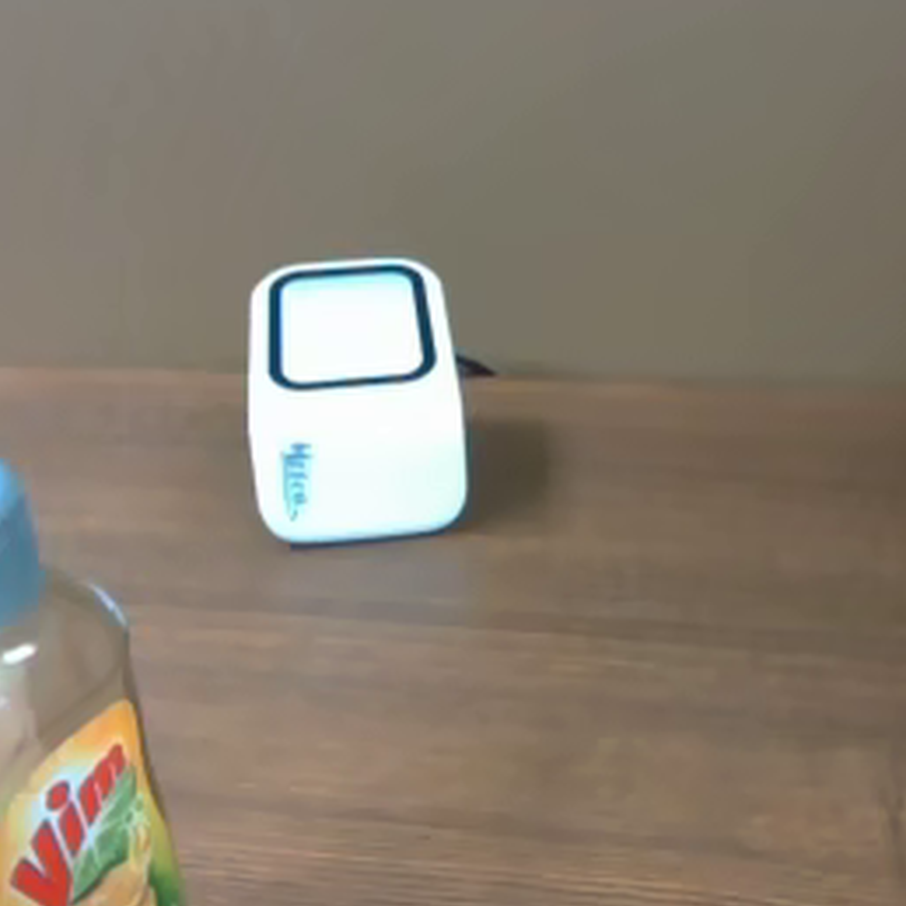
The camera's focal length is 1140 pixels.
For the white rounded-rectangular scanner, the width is 8.8 centimeters.
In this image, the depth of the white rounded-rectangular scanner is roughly 49.9 centimeters.
